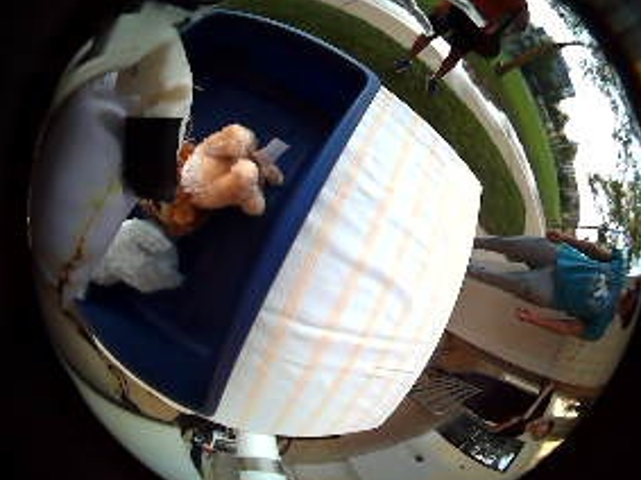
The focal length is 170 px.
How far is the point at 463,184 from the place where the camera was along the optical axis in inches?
11.24

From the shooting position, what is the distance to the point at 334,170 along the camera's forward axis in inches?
8.32

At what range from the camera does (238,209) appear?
18.4 centimetres

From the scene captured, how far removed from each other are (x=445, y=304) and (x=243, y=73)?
1.799 feet

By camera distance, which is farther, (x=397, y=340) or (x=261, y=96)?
(x=397, y=340)

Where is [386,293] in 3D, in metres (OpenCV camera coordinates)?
(0.100, 0.085, 0.251)

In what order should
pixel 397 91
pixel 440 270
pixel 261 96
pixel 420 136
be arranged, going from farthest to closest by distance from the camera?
pixel 397 91 > pixel 440 270 > pixel 420 136 > pixel 261 96

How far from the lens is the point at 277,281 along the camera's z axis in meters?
0.209

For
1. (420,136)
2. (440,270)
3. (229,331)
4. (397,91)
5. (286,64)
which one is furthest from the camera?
(397,91)

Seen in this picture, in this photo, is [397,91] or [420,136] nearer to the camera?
[420,136]

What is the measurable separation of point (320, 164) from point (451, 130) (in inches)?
78.53

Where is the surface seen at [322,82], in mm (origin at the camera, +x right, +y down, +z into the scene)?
(-2, -177, 142)

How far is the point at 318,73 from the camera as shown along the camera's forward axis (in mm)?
132

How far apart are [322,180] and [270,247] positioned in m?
0.058

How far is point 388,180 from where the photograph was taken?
0.233m

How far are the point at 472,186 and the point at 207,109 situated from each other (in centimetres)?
53.7

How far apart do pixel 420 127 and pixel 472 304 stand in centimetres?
174.4

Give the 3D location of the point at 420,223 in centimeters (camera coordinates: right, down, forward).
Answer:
(16.8, -2.4, 25.7)

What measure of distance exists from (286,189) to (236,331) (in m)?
0.151

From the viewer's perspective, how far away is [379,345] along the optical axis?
0.856 ft

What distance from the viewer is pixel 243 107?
166 mm

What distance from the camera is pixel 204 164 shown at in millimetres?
118

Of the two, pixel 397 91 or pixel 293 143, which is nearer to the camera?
pixel 293 143
